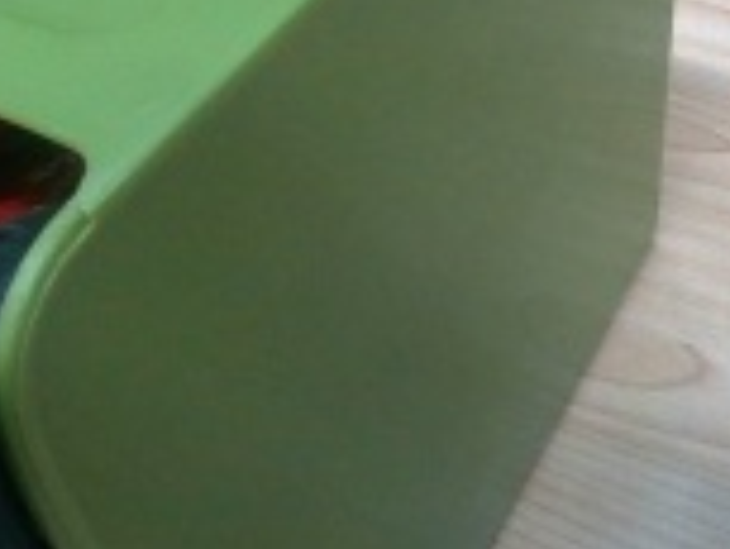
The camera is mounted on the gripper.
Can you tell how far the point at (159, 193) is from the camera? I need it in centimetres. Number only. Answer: 7.5
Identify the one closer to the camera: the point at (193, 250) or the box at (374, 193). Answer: point at (193, 250)
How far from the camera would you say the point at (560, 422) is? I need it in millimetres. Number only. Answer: 202
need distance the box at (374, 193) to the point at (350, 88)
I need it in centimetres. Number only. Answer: 1.4
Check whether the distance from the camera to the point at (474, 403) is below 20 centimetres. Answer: Yes.
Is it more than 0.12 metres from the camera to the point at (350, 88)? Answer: No.
